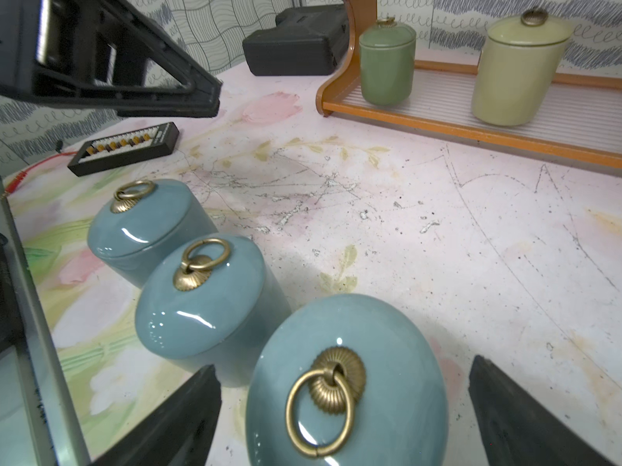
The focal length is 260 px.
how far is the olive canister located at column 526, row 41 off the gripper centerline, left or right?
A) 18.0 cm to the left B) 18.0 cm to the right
B

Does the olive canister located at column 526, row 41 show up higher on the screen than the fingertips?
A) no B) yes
B

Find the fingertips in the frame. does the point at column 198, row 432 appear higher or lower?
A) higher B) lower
B

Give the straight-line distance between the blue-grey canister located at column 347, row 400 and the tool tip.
0.7 cm

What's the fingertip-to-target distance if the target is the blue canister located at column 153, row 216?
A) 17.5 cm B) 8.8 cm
A

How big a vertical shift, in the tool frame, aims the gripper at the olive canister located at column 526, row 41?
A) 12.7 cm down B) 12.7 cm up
B

